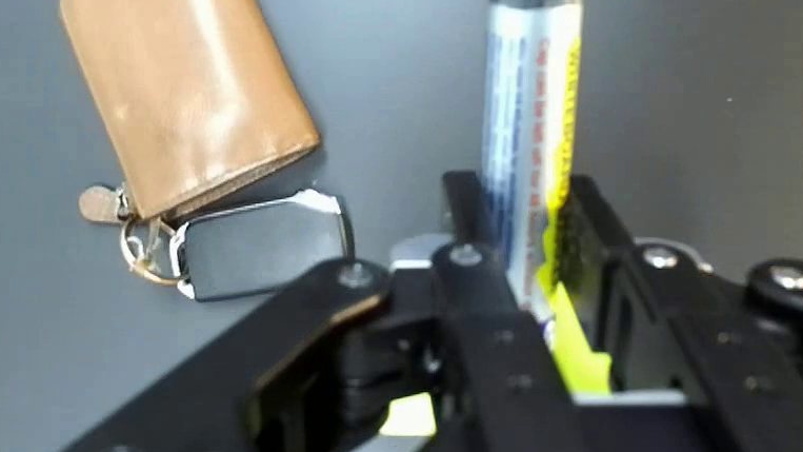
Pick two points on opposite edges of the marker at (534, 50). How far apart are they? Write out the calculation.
True size ≈ 1.7 cm
Edges: (488, 48), (578, 52)
Size in pixels = √((578 - 488)² + (52 - 48)²) = 90 px
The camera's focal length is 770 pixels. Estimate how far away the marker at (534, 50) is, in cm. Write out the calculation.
Depth = focal length × true size / size in pixels = 770 × 1.7 / 90 = 14.5 cm
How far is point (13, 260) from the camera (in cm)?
33.4
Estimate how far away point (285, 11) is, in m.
0.334
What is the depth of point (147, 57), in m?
0.310
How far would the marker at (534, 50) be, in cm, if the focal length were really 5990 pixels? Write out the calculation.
Depth = focal length × true size / size in pixels = 5990 × 1.7 / 90 = 113.1 cm
